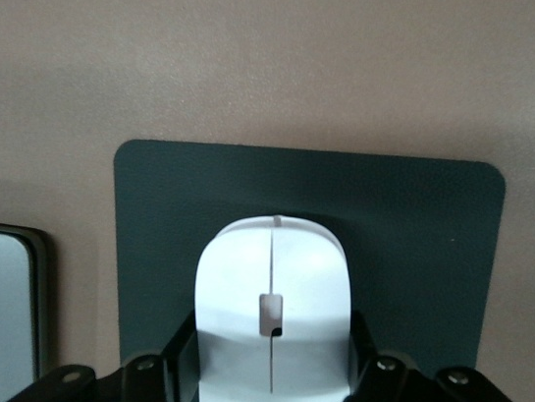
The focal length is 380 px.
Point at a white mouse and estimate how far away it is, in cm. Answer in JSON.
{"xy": [273, 292], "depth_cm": 13.1}
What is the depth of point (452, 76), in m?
0.146
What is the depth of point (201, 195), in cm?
16.0
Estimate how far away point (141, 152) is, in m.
0.159
